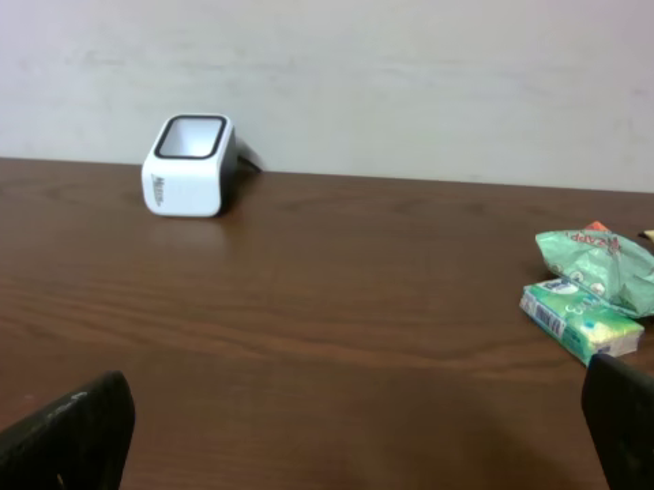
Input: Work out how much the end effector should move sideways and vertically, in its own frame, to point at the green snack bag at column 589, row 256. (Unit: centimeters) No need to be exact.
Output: 19 centimeters right and 8 centimeters down
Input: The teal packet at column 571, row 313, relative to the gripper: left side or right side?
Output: right
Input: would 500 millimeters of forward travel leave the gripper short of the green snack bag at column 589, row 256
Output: no
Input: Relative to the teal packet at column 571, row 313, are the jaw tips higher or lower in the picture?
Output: lower
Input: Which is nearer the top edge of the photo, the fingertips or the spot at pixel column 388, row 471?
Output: the fingertips
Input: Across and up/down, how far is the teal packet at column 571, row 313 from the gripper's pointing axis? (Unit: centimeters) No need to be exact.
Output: 17 centimeters right and 12 centimeters down
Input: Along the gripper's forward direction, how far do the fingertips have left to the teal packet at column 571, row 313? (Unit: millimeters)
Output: roughly 211 millimeters
